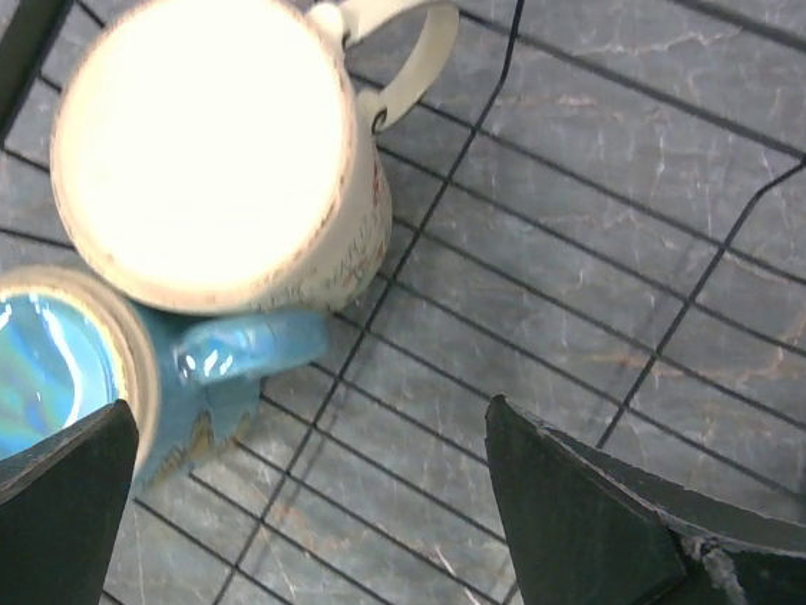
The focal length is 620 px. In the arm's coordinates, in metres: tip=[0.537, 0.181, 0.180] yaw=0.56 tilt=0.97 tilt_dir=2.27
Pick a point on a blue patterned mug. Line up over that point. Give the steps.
Blue patterned mug: at (53, 350)
Spot straight below the gripper: (374, 402)
Gap right in the picture: about -0.087 m
Gap up in the picture: about 0.018 m
Picture right, in the arm's axes = (cos(yaw), sin(yaw)) = (cos(0.56), sin(0.56)) = (0.847, 0.531)
Picture up, in the arm's axes = (-sin(yaw), cos(yaw)) = (-0.531, 0.847)
Move = gap right * picture right + gap up * picture up = -0.087 * (0.847, 0.531) + 0.018 * (-0.531, 0.847) = (-0.083, -0.031) m
Goal = tip + move = (0.537, 0.181) + (-0.083, -0.031) = (0.454, 0.150) m
Distance to move = sqrt((-0.083)^2 + (-0.031)^2) = 0.089 m
Lined up already (within 0.02 m)? 0.089 >= 0.02, so no
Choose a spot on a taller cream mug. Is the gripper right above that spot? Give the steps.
Taller cream mug: at (223, 192)
Spot straight below the gripper: (374, 402)
Gap right in the picture: about -0.032 m
Gap up in the picture: about 0.065 m
Picture right, in the arm's axes = (cos(yaw), sin(yaw)) = (cos(0.56), sin(0.56)) = (0.847, 0.531)
Picture up, in the arm's axes = (-sin(yaw), cos(yaw)) = (-0.531, 0.847)
Move = gap right * picture right + gap up * picture up = -0.032 * (0.847, 0.531) + 0.065 * (-0.531, 0.847) = (-0.062, 0.038) m
Goal = tip + move = (0.537, 0.181) + (-0.062, 0.038) = (0.475, 0.219) m
Distance to move = sqrt((-0.062)^2 + 0.038^2) = 0.073 m
Lined up (within 0.02 m)? 0.073 >= 0.02, so no
